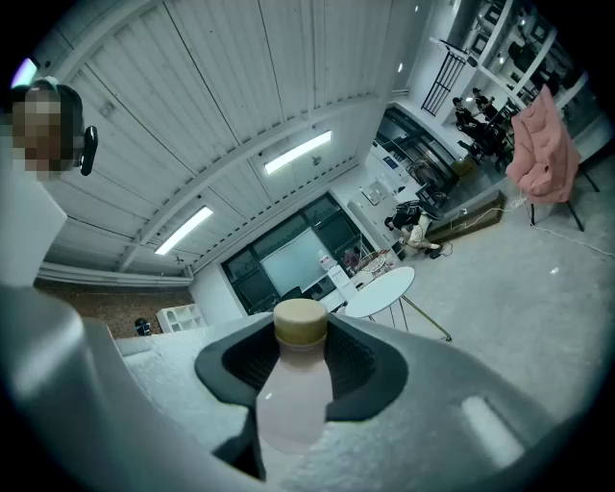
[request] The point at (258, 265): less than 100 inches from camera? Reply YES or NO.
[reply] NO
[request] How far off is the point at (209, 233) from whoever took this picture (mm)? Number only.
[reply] 2806
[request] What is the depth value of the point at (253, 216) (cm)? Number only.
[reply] 335.8
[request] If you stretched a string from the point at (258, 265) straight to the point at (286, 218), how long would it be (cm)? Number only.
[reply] 143.9
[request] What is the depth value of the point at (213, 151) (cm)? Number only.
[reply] 149.9
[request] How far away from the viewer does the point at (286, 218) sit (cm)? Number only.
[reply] 385.8
